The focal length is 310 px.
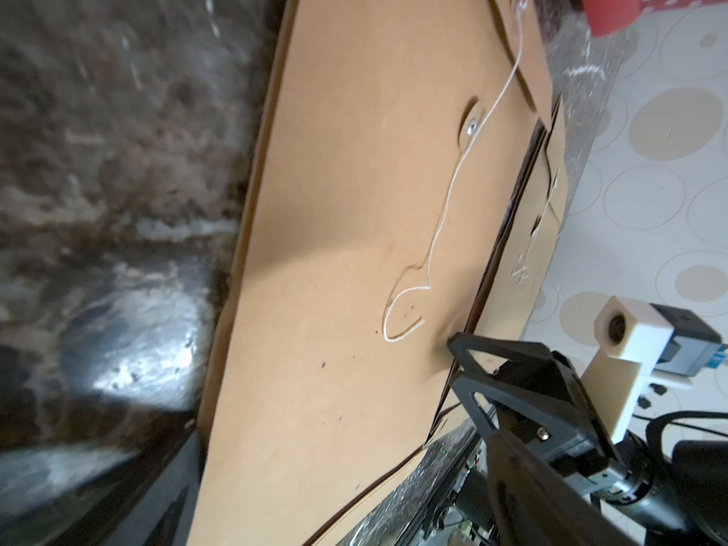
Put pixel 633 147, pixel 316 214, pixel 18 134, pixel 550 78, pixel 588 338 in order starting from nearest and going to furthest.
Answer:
pixel 18 134 → pixel 316 214 → pixel 550 78 → pixel 633 147 → pixel 588 338

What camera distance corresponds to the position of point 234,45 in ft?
0.23

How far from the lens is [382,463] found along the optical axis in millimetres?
230

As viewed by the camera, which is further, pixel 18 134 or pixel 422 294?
pixel 422 294

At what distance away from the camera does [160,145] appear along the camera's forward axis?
6.4 centimetres

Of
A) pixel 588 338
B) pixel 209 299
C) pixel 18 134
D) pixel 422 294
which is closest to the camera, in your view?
pixel 18 134

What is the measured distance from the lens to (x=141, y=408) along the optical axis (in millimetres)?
77

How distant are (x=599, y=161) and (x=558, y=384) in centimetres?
54.5

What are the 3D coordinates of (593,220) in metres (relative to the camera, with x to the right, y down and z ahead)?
(0.439, -0.095, 0.626)

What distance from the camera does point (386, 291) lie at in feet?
0.51

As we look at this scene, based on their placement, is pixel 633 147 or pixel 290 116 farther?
pixel 633 147

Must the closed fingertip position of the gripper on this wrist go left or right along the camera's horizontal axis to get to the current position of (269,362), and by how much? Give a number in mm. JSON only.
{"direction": "left", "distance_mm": 27}

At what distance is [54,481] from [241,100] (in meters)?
0.10

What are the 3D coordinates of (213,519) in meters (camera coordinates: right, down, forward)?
(-0.056, 0.085, 0.108)

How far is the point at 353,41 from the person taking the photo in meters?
0.10

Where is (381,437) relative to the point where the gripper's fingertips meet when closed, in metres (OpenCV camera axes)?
(0.019, 0.056, 0.118)

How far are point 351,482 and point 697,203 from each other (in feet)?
2.28

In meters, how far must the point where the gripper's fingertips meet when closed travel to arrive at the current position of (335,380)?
0.05

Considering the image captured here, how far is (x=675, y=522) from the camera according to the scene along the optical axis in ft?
0.73

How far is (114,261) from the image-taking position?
63 mm

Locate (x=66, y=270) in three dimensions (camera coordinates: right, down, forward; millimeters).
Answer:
(-61, 0, 57)

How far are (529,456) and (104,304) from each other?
0.11 m

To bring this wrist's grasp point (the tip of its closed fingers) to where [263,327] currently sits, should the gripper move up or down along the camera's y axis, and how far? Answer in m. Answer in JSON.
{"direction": "up", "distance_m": 0.034}

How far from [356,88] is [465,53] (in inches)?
2.98

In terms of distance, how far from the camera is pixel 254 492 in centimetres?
12.1

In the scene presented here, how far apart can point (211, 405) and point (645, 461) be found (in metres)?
0.31

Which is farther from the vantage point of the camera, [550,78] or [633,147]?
[633,147]
